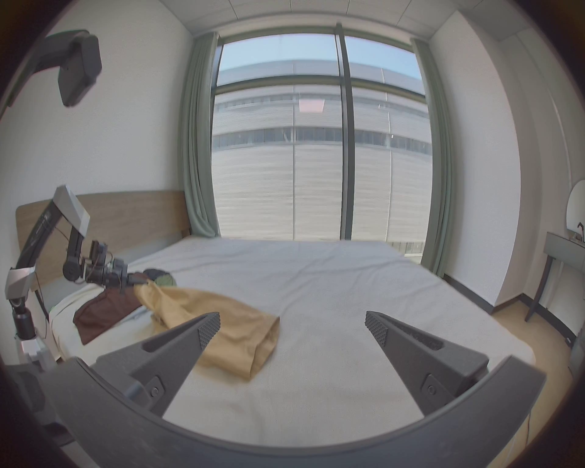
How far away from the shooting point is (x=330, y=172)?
146.0cm

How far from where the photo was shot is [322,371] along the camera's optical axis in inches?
11.53

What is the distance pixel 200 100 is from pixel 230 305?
1.839 metres

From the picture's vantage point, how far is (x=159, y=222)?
1.093m

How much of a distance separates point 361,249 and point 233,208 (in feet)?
4.133

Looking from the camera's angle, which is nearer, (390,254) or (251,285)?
(251,285)

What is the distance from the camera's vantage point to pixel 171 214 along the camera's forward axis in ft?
4.044

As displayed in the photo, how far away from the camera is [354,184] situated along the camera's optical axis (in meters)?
1.341

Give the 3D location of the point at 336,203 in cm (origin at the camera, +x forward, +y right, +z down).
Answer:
(152.0, 43.8, -31.0)

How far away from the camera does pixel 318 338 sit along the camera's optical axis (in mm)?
394

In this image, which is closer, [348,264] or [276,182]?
[348,264]

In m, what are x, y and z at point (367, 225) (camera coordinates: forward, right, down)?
(1.437, 0.734, -0.084)

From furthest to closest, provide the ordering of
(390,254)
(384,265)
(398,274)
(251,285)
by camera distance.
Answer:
(390,254), (384,265), (398,274), (251,285)

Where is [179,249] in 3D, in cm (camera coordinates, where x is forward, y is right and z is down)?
(107.7, -88.2, 11.6)

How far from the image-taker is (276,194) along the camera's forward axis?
151.9 cm

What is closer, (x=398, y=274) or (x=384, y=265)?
(x=398, y=274)

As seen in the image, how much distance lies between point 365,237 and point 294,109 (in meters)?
1.461

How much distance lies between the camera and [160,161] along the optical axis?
1088 millimetres

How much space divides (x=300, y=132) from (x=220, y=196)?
102.9 centimetres

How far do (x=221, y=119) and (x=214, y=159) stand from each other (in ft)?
1.489

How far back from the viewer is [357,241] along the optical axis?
137.0 cm

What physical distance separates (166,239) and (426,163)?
264.7cm

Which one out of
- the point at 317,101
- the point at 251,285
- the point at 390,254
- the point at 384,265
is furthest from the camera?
the point at 317,101
